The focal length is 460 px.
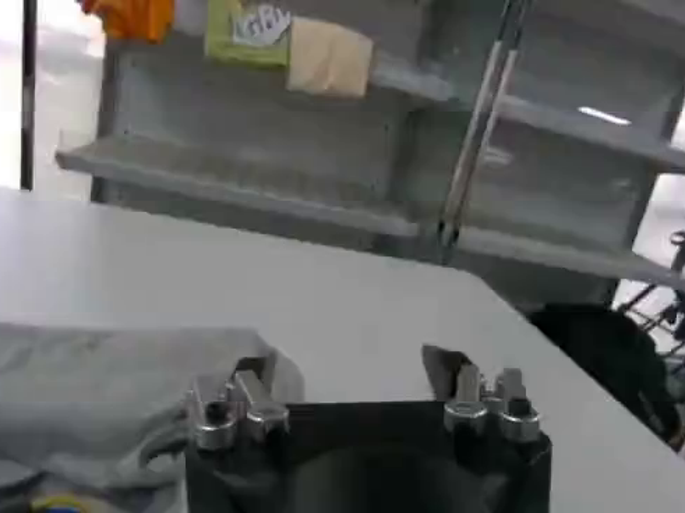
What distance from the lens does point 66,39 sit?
150.3 centimetres

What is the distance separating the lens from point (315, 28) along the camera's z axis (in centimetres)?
107.1

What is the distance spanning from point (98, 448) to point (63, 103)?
1.67m

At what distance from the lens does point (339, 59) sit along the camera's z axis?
1090 millimetres

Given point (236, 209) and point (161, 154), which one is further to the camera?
point (236, 209)

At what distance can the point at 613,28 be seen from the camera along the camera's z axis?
4.739ft

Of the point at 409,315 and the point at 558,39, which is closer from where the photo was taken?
the point at 409,315

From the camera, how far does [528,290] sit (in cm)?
174.3

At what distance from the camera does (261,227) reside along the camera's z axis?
5.065 ft

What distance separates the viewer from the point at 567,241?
5.223 ft

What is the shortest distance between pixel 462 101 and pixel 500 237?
1.507 ft

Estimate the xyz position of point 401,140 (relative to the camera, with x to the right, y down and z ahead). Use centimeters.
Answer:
(19.3, -38.4, 153.6)

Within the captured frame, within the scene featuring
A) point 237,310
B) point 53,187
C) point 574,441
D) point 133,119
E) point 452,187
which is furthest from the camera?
point 53,187

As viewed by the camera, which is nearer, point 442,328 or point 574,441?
point 574,441

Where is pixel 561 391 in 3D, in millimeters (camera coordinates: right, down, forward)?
(203, 125, 424)

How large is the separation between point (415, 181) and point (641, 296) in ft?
3.83

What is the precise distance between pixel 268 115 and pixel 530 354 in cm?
119.9

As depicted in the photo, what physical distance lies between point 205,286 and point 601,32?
5.351 ft

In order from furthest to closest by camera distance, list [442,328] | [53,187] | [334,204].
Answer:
[53,187] → [334,204] → [442,328]

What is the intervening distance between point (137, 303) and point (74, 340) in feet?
0.26

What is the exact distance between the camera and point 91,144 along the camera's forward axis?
47.61 inches

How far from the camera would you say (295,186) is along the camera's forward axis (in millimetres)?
1316

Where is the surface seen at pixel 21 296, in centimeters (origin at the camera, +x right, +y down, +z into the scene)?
(-25.0, 3.1, 35.6)
